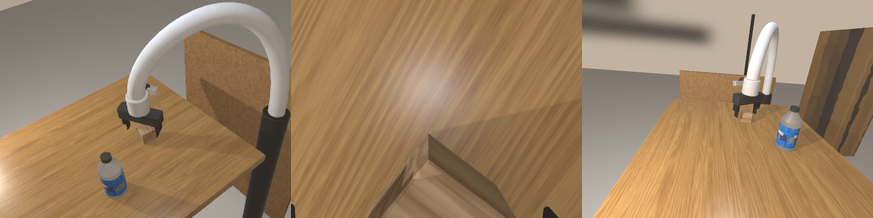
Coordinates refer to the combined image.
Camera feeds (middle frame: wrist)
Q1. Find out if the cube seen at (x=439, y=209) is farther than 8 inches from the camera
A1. no

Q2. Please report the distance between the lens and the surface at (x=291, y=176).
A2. approx. 6.0 inches

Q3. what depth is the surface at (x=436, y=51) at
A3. approx. 5.7 inches

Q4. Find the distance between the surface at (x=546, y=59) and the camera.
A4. approx. 5.8 inches

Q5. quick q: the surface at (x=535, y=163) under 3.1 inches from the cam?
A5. no

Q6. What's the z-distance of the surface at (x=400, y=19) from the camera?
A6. approx. 5.6 inches

